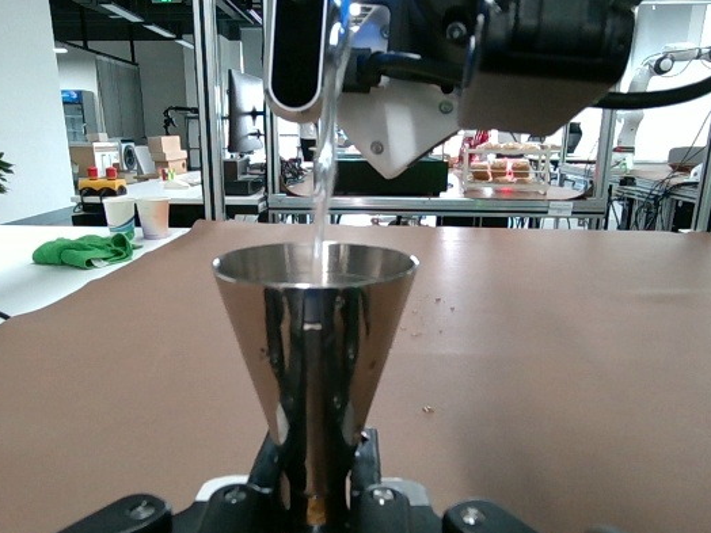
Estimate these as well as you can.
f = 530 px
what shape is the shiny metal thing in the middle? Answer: it's a cone that's wide at the top and narrows toward the bottom.
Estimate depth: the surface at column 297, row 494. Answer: 13.0 centimeters
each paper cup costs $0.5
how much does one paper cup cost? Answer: $0.5 each
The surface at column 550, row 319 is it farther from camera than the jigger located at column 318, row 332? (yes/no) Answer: Yes
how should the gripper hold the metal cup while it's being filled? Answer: keep it upright and steady so the liquid doesn't spill.
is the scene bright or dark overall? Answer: bright
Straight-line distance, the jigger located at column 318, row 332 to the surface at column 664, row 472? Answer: 34.7 centimeters
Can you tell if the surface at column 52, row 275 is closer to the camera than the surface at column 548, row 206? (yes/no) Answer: Yes
